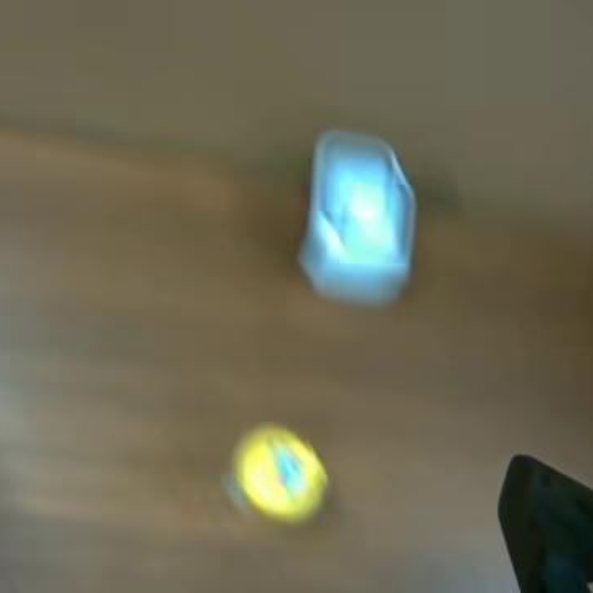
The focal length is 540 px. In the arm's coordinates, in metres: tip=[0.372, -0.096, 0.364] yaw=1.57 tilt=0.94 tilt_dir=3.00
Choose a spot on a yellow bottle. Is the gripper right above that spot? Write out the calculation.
Yellow bottle: pixel (279, 480)
Where the gripper would land: (143, 548)
Error right in the image ~ 0.091 m
Error up in the image ~ 0.045 m
Image right, in the arm's axes = (cos(yaw), sin(yaw)) = (cos(1.57), sin(1.57)) = (0.001, 1.000)
Image up, in the arm's axes = (-sin(yaw), cos(yaw)) = (-1.000, 0.001)
Move = error right * image right + error up * image up = 0.091 * (0.001, 1.000) + 0.045 * (-1.000, 0.001) = (-0.045, 0.091) m
Goal = tip + move = (0.372, -0.096) + (-0.045, 0.091) = (0.327, -0.005) m
Length of the move = sqrt((-0.045)**2 + 0.091**2) = 0.102 m
Lined up (within 0.02 m)? 0.102 >= 0.02, so no
